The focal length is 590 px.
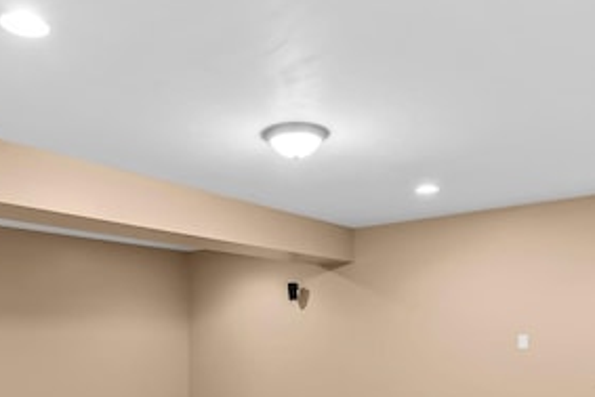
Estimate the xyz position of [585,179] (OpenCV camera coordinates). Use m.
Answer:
(2.12, -0.11, 4.53)

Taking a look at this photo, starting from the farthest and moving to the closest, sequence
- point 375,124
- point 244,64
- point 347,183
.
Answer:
point 347,183 → point 375,124 → point 244,64

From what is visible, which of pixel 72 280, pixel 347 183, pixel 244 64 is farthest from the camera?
pixel 72 280

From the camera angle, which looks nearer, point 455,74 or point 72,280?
point 455,74

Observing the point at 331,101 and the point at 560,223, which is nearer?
the point at 331,101

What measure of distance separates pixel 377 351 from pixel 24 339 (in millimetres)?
3723

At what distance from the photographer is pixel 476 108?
10.2ft

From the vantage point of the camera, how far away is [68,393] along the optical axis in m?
6.22

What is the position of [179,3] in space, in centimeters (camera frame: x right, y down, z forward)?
(-40, -64, 208)

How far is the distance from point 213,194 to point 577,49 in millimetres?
3047

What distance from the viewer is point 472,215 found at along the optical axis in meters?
5.67

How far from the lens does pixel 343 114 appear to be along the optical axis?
3.16m

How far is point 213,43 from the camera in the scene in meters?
2.36

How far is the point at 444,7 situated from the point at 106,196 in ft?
8.93

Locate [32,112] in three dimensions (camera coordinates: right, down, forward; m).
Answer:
(-1.37, -0.43, 3.08)

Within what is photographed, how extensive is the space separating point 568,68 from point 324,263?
164 inches

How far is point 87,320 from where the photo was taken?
21.7ft

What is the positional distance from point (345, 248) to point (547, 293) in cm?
207

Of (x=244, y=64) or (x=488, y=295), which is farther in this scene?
(x=488, y=295)

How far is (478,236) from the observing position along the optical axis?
5.58m

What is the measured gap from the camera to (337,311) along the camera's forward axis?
6397 mm

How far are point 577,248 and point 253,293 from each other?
368 centimetres

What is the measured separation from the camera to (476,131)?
11.4 feet
